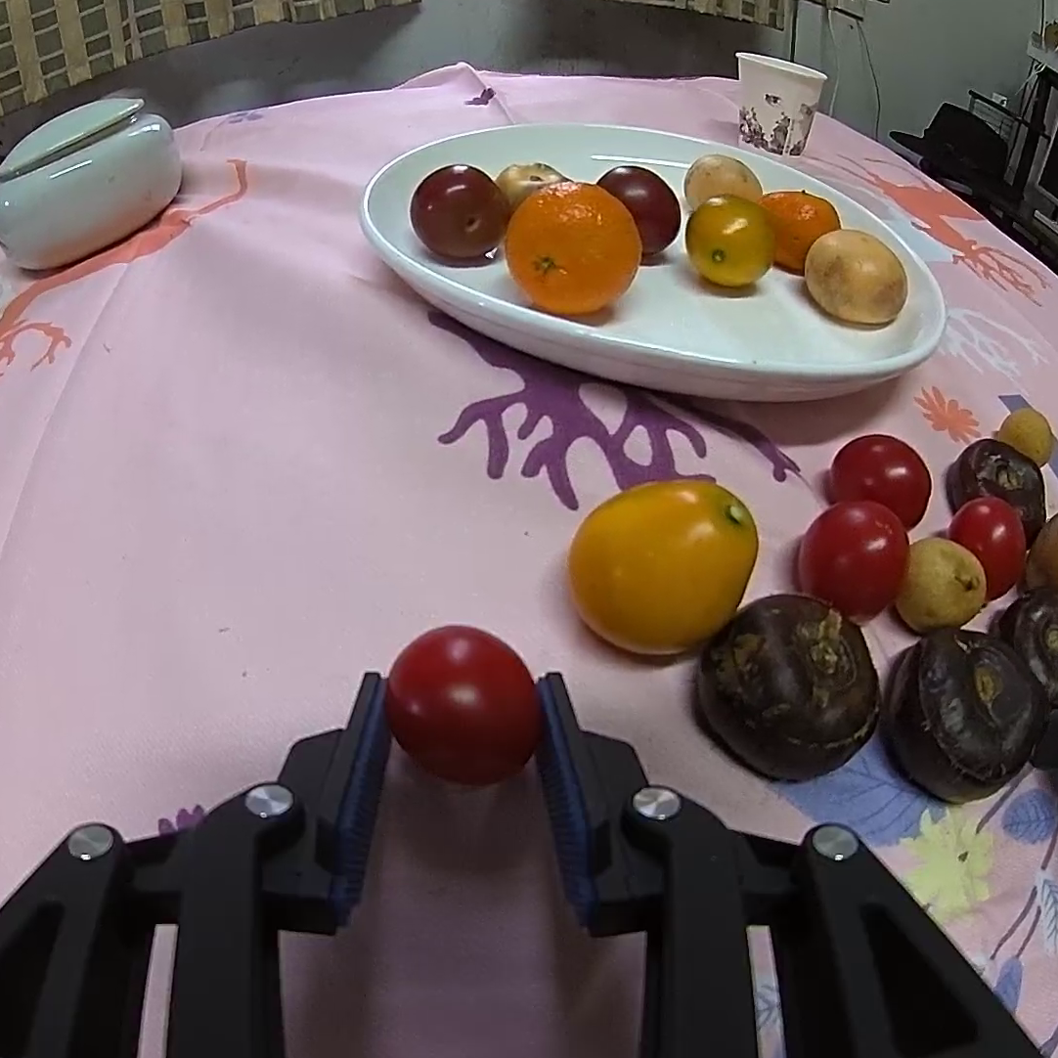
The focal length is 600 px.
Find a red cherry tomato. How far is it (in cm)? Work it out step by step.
Position in the image: (462, 703)
Endpoints: (443, 625), (481, 786)
Apparent span = sqrt((481 - 443)^2 + (786 - 625)^2) = 165 px
Physical span ≈ 3.1 cm
Depth = focal length * physical span / apparent span = 600 * 3.1 / 165 = 11.3 cm
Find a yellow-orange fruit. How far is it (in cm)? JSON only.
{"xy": [661, 566], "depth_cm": 10.7}
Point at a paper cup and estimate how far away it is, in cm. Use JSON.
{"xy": [778, 102], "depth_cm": 30.0}
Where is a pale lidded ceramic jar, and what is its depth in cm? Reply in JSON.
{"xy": [86, 185], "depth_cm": 25.4}
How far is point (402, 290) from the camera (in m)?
0.205
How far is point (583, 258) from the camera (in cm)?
17.1
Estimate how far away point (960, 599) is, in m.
0.111
